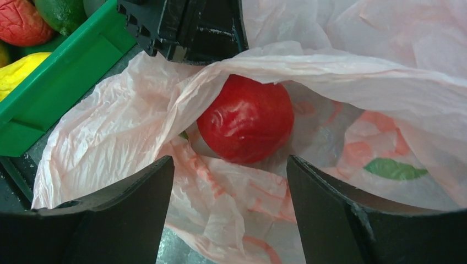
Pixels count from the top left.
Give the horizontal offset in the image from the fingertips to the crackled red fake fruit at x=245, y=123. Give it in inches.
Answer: 0.4 inches to the right
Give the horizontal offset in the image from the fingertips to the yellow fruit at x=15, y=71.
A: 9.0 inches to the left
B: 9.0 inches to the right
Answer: A: 9.0 inches to the left
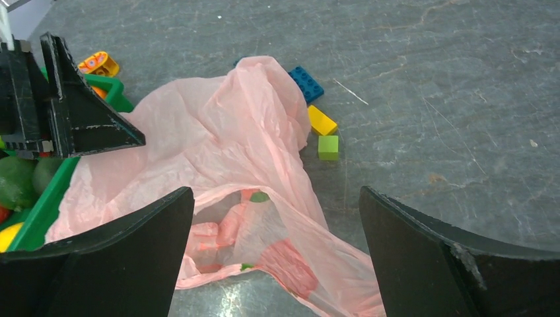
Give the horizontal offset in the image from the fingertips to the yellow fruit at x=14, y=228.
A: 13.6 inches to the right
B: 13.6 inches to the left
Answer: B: 13.6 inches to the left
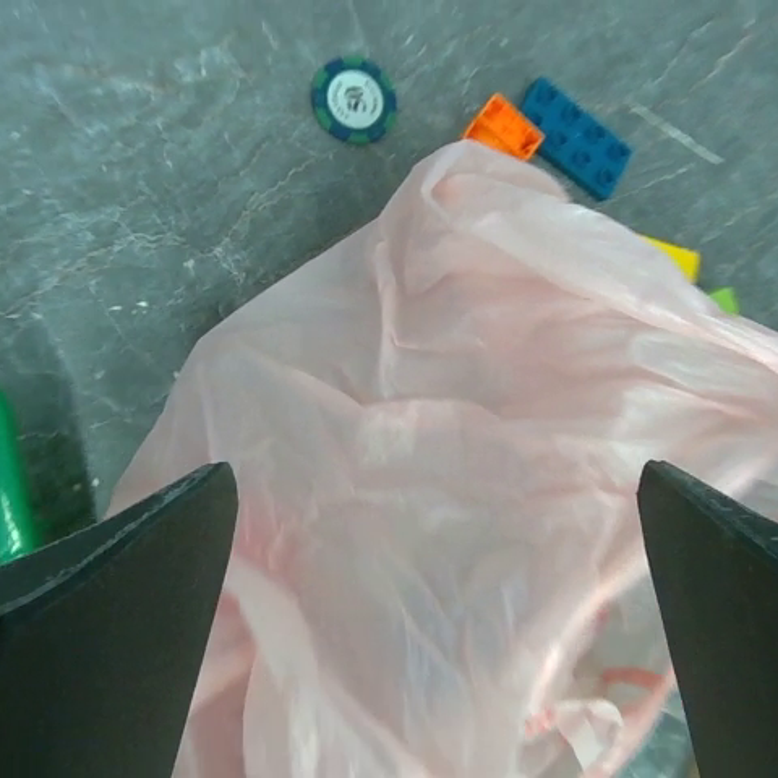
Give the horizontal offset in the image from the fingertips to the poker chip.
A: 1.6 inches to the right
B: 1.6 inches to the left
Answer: B: 1.6 inches to the left
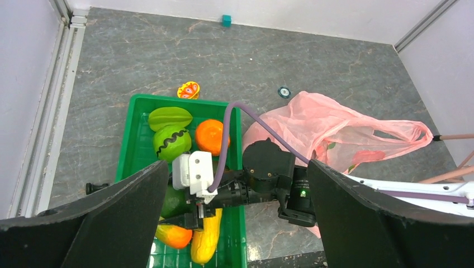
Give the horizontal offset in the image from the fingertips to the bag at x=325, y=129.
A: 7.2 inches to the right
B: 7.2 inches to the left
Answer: A: 7.2 inches to the right
